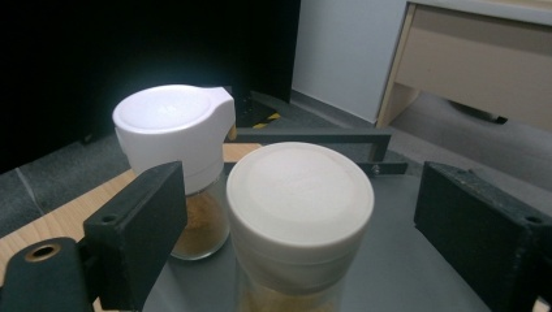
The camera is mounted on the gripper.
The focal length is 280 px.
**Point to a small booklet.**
Not in view.

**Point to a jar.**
(x=296, y=213)

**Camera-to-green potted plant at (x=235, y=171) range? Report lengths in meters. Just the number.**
Not in frame.

